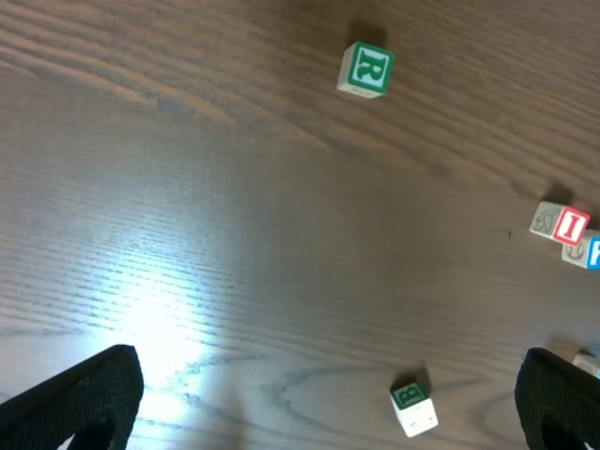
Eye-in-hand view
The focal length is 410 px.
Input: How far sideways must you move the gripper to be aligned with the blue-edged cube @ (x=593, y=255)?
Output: Around 239 mm right.
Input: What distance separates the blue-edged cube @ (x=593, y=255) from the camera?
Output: Depth: 359 mm.
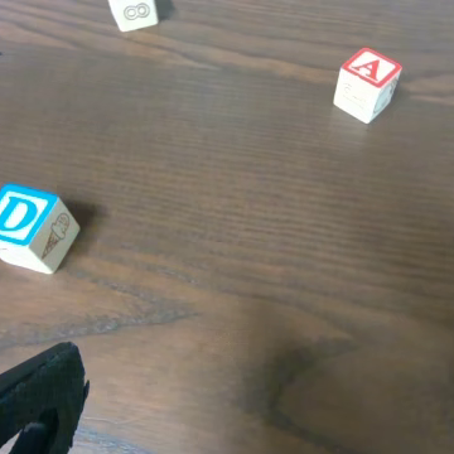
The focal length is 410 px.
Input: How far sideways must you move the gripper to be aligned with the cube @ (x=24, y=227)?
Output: Around 117 mm left.
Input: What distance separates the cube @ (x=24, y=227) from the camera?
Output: Depth: 189 mm.
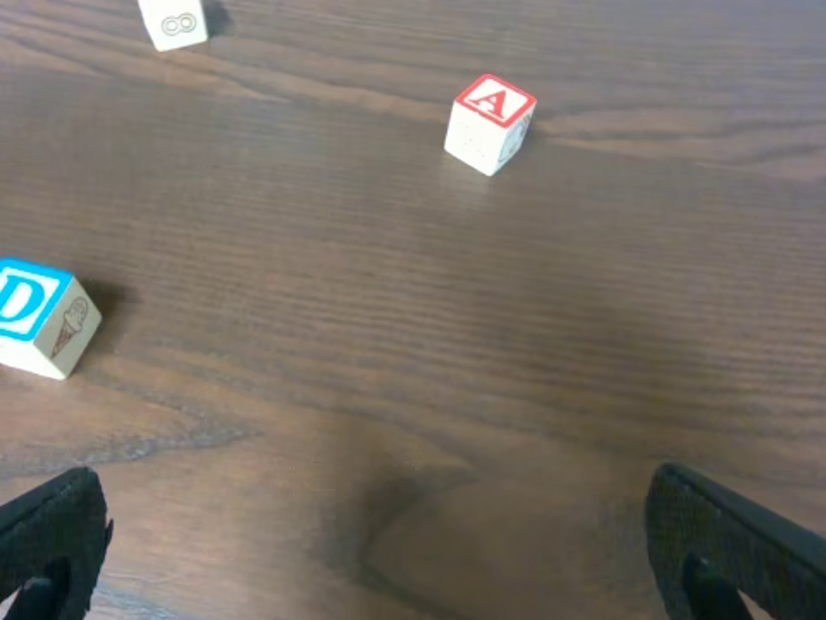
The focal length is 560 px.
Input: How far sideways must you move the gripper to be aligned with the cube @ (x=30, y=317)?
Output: Around 116 mm left.
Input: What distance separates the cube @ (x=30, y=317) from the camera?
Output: Depth: 191 mm.
